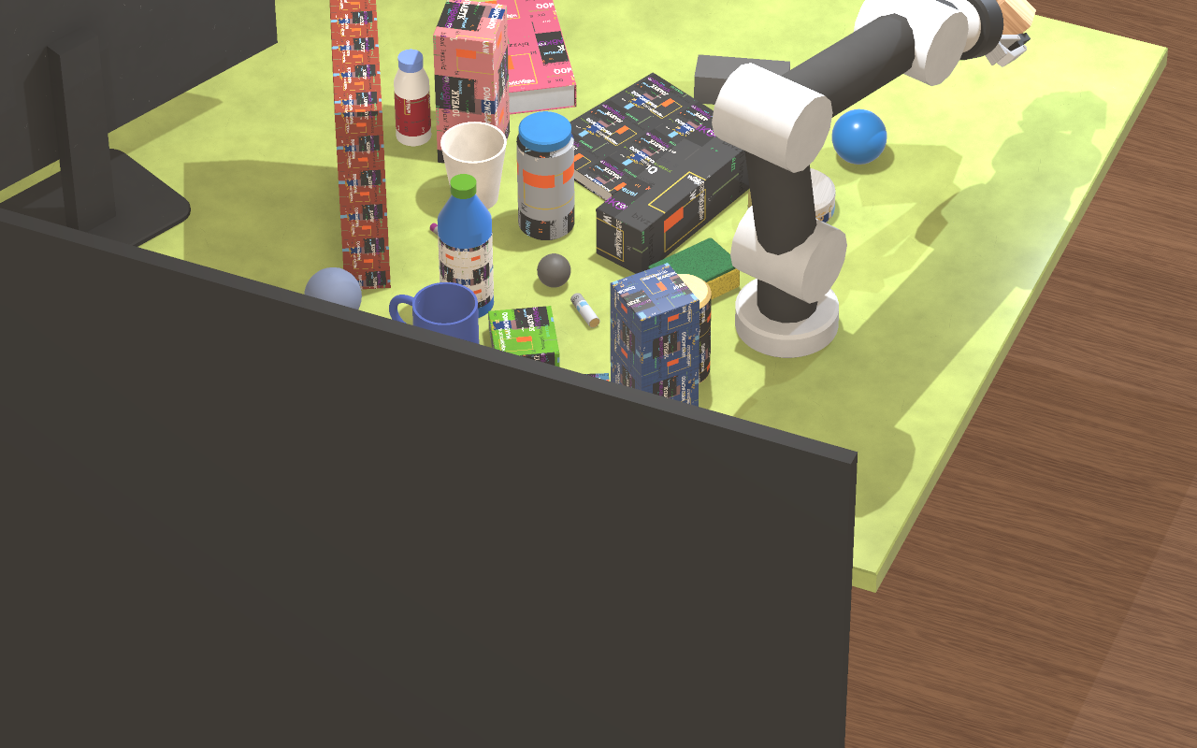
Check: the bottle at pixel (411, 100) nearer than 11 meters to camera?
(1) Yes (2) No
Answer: 1
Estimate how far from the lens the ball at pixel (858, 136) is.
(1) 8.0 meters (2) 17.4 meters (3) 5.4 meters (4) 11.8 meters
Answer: 3
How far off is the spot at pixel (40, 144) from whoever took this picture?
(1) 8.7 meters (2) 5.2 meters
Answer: 2
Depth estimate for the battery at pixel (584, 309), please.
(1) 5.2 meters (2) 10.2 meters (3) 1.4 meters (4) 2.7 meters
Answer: 1
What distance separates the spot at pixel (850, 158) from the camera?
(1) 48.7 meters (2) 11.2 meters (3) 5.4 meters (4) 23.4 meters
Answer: 3
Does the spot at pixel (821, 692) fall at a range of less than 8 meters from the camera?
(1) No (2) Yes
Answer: 2
